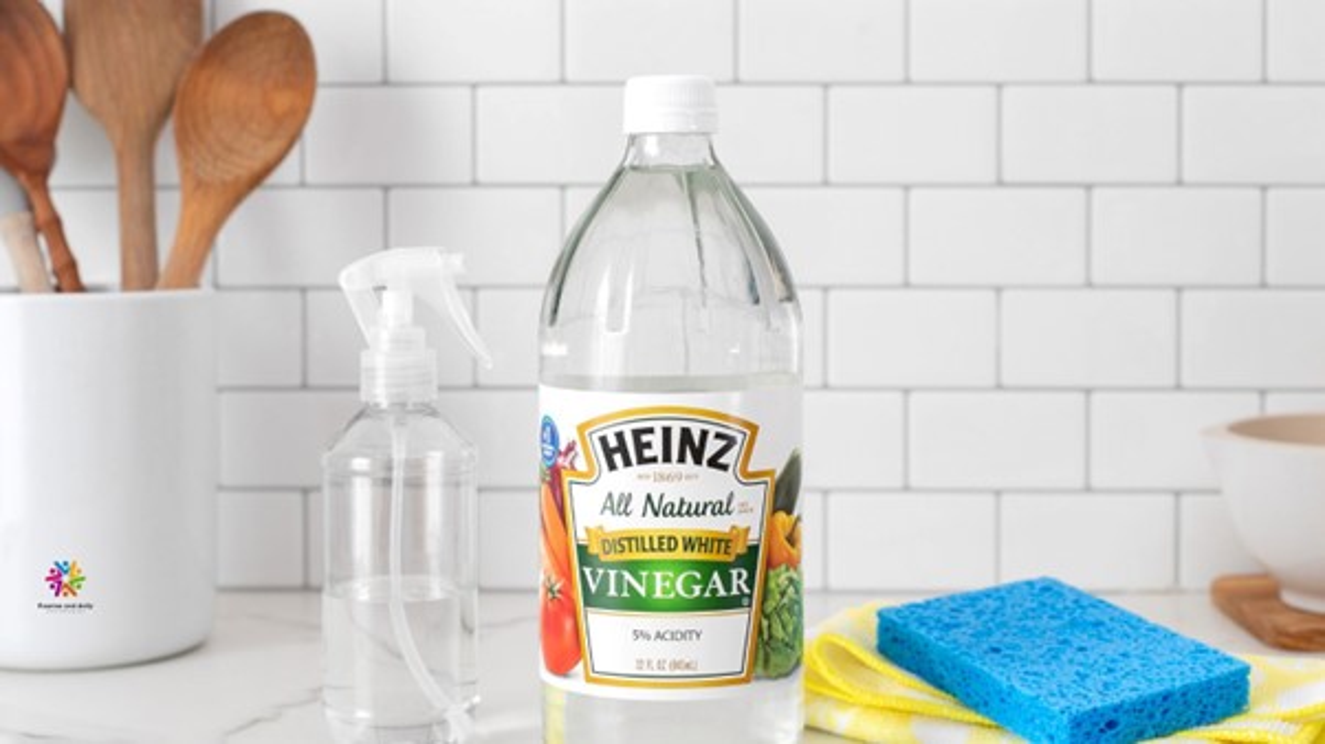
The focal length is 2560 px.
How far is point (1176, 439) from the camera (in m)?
1.122
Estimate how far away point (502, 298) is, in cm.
112.1
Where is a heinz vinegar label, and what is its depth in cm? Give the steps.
Pixel: (670, 540)
Edge pixels: (661, 696), (679, 395)
Span in pixels = √((679 - 661)² + (696 - 395)²) = 302 px
Actual span ≈ 10.1 cm
Depth = focal length · actual span / span in pixels = 2560 · 10.1 / 302 = 85.6 cm
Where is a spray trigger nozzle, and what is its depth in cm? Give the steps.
Pixel: (395, 318)
Edge pixels: (403, 397), (408, 249)
Span in pixels = √((408 - 403)² + (397 - 249)²) = 148 px
Actual span ≈ 5.2 cm
Depth = focal length · actual span / span in pixels = 2560 · 5.2 / 148 = 89.9 cm
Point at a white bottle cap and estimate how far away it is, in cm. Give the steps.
Pixel: (670, 104)
Edge pixels: (626, 104), (716, 104)
Span in pixels = 716 - 626 = 90 px
Actual span ≈ 3.0 cm
Depth = focal length · actual span / span in pixels = 2560 · 3.0 / 90 = 85.3 cm
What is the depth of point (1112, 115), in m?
1.111
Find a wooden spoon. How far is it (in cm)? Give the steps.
Pixel: (234, 126)
Edge pixels: (170, 287), (280, 14)
Span in pixels = √((280 - 170)² + (287 - 14)²) = 294 px
Actual span ≈ 12.3 cm
Depth = focal length · actual span / span in pixels = 2560 · 12.3 / 294 = 107.1 cm
